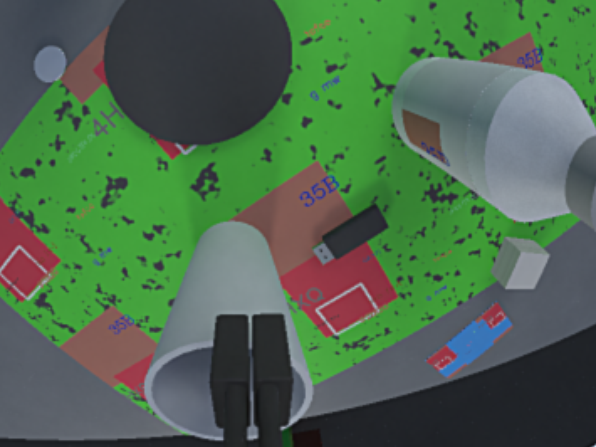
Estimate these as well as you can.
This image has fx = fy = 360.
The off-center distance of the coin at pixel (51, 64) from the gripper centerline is 11 cm to the left.
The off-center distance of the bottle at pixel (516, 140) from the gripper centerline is 9 cm to the right.
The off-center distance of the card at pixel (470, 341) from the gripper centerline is 21 cm to the right.
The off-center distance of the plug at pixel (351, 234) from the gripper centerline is 6 cm to the right.
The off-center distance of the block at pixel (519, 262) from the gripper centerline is 20 cm to the right.
